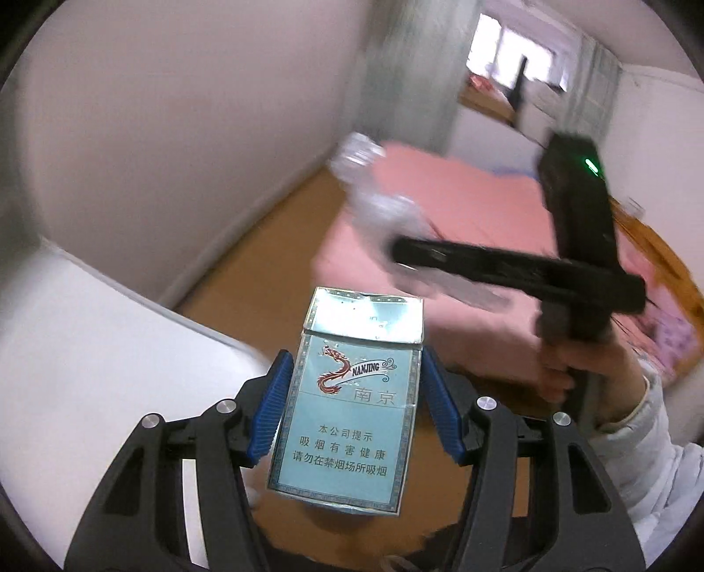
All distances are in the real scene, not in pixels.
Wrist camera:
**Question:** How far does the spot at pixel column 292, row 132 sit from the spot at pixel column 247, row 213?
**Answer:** About 0.55 meters.

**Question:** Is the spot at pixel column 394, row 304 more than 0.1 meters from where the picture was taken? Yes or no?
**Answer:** Yes.

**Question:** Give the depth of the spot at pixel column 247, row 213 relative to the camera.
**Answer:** About 1.21 meters.

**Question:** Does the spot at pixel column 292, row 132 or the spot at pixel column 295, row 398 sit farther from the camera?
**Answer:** The spot at pixel column 292, row 132.

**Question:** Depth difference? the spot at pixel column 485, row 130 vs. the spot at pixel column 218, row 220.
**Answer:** About 1.02 meters.

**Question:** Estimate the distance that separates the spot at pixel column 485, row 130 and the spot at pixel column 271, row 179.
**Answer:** About 2.03 meters.

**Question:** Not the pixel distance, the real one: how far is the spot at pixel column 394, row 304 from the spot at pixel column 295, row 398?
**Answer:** About 0.07 meters.

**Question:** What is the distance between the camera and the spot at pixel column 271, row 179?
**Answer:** About 1.32 meters.

